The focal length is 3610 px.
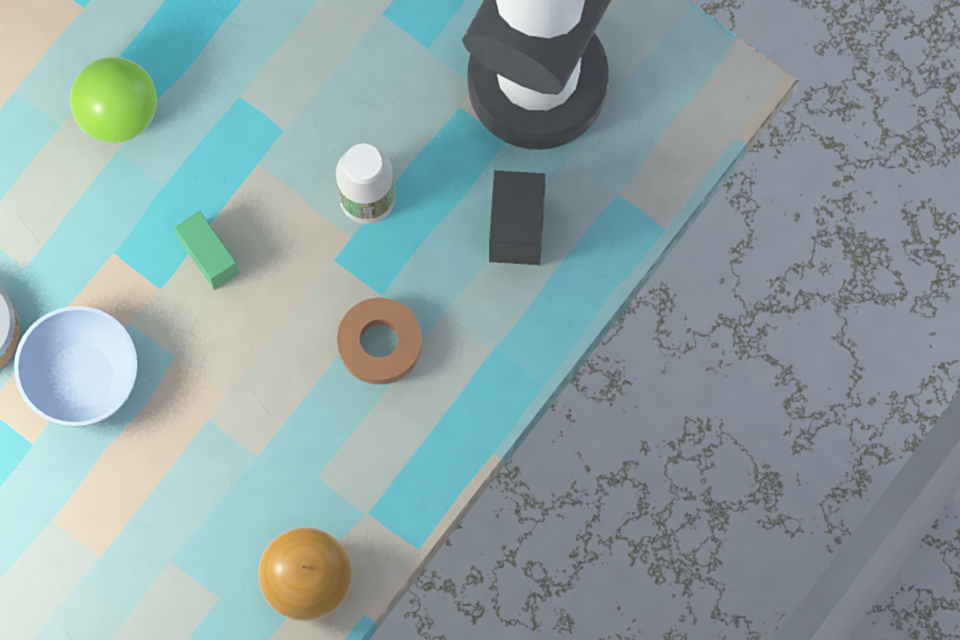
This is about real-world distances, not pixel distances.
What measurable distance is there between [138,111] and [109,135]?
3.2 cm

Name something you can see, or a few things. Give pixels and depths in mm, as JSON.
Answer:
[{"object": "bottle", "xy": [365, 184], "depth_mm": 2899}]

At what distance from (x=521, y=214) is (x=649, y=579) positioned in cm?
103.3

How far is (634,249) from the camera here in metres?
2.980

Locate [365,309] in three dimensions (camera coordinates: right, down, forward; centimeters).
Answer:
(-9.3, -0.9, 294.9)

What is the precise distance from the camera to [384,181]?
290.9cm

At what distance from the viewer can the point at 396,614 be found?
3866 mm

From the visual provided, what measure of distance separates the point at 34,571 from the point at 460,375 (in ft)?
1.247

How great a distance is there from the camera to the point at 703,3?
402.7 cm

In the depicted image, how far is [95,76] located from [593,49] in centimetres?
41.0

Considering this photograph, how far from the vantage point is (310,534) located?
2.866 meters

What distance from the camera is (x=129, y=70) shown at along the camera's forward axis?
9.685 feet

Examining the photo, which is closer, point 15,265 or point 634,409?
point 15,265

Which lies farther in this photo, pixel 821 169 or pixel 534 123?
pixel 821 169

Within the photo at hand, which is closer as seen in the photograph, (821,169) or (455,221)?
(455,221)

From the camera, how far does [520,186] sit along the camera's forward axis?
292.5cm

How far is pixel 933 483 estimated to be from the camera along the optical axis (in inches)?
103.43

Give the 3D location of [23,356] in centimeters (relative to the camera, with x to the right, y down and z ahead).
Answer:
(-37.0, 3.0, 292.8)
